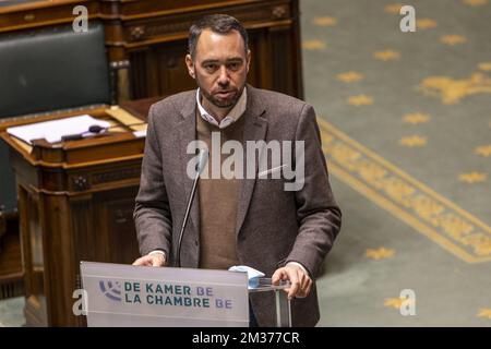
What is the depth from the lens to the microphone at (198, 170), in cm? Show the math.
Edge pixels: (206, 148), (177, 266)
Real size parallel to the image plane ≈ 35.9 cm
Size in pixels = √((206 − 177)² + (266 − 148)²) = 122 px
Focal length ≈ 2810 px
Distance = focal length × real size / size in pixels = 2810 × 35.9 / 122 = 826.9 cm
